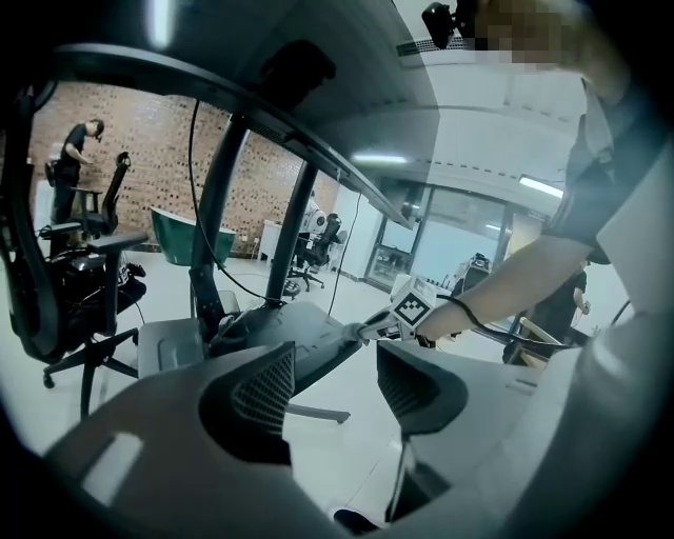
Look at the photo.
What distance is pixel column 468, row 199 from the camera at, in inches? 105.6
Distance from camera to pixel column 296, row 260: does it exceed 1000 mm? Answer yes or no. yes
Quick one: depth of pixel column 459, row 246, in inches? 110.0
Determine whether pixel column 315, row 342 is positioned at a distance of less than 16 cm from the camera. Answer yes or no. no
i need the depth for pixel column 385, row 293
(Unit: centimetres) 344.0
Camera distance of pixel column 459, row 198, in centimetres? 278.3
